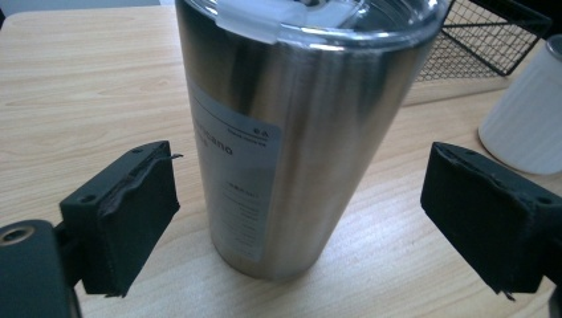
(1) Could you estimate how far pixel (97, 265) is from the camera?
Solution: 6.5 cm
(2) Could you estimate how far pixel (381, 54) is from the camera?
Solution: 7.5 cm
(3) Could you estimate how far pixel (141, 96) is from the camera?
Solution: 29.4 cm
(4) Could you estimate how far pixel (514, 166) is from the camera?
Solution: 27.8 cm
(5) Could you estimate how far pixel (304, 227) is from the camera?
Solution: 13.8 cm
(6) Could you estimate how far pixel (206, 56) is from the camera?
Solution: 8.3 cm
